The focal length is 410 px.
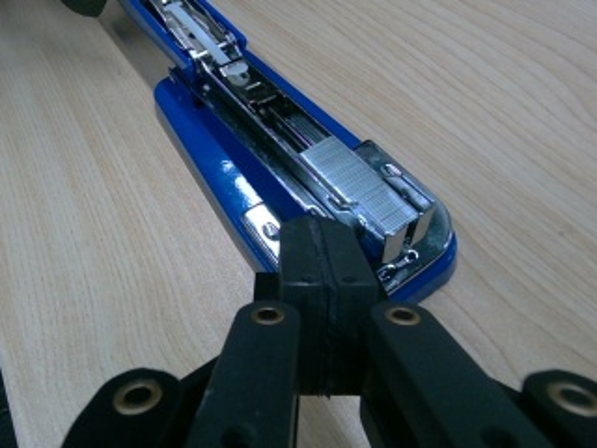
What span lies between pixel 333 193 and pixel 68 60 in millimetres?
182

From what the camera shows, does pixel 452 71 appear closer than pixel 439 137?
No

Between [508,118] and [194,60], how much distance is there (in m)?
0.125

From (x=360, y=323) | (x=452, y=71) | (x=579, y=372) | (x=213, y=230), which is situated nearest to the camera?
(x=360, y=323)

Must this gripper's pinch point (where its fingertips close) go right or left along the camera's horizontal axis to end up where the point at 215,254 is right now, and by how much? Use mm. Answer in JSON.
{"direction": "left", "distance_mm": 31}

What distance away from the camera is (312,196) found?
108mm

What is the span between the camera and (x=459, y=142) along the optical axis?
16.1 cm

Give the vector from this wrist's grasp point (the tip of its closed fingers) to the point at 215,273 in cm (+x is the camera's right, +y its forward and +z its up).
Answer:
(-3.0, 2.1, -1.0)

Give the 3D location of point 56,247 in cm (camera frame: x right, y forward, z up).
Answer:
(-8.7, 14.1, -0.8)

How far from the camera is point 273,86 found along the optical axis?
0.136 m

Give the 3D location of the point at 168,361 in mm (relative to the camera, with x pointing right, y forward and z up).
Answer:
(-39, 119, -41)

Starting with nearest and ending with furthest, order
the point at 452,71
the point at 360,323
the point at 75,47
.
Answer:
the point at 360,323, the point at 452,71, the point at 75,47

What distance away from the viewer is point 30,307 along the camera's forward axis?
0.129m

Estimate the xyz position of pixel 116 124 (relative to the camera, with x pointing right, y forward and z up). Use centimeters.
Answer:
(-8.0, 17.4, 4.4)

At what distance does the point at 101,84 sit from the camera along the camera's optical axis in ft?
0.622

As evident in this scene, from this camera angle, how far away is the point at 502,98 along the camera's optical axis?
0.173 metres

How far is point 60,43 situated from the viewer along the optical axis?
20.9 centimetres

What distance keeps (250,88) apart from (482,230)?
0.300 feet

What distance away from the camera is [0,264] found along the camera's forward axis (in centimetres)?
13.8

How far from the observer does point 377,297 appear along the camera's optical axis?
76 millimetres

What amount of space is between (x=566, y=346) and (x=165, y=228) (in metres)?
0.131

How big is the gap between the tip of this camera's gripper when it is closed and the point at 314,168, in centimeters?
2.2

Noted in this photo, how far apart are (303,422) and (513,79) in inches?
6.43

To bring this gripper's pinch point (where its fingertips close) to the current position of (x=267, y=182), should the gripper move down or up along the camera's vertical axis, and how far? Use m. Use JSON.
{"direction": "up", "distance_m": 0.020}

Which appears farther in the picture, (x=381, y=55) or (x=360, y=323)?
(x=381, y=55)

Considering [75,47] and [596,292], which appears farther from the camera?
[75,47]

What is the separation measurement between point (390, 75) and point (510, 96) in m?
0.050
